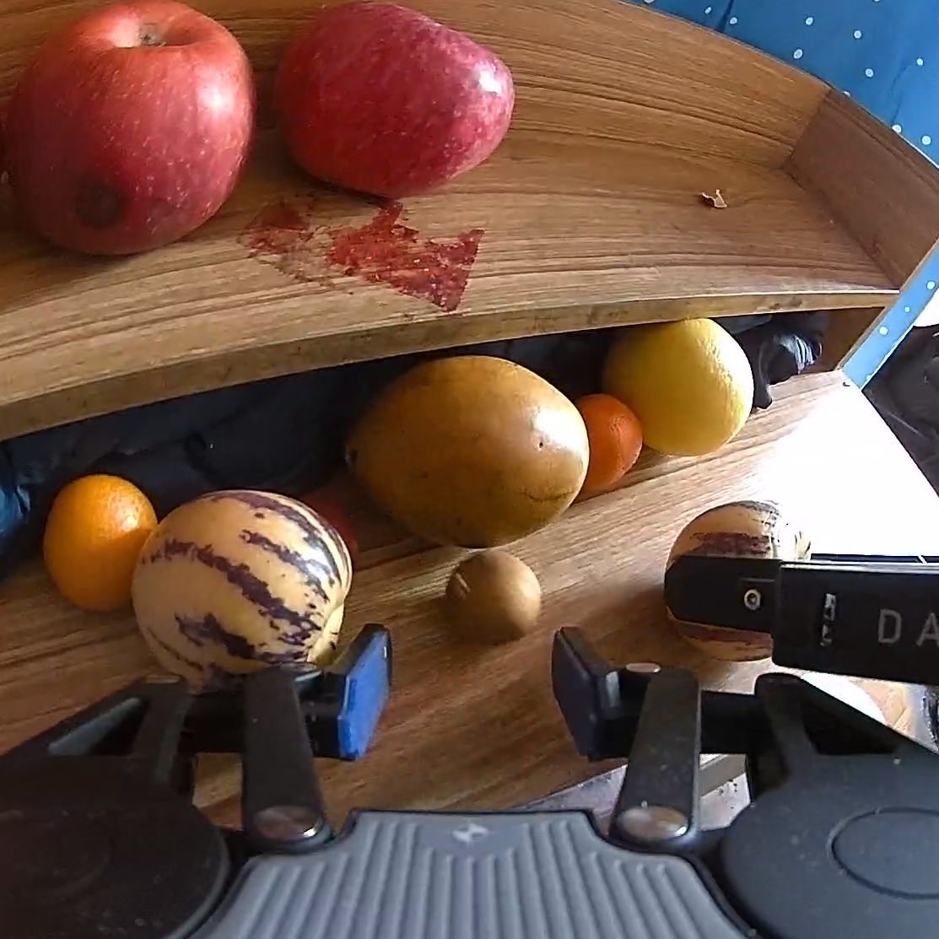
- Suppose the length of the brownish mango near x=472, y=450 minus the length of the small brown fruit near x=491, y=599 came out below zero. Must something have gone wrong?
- Yes.
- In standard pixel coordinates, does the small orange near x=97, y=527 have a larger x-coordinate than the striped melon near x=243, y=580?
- No.
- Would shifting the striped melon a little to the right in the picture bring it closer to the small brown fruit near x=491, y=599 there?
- Yes.
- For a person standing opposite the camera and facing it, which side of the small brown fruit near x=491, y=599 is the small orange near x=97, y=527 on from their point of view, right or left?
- Right.
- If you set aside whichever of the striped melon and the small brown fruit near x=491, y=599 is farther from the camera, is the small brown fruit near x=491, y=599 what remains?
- No.
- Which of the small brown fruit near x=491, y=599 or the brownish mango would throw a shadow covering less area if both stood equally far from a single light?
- The small brown fruit.
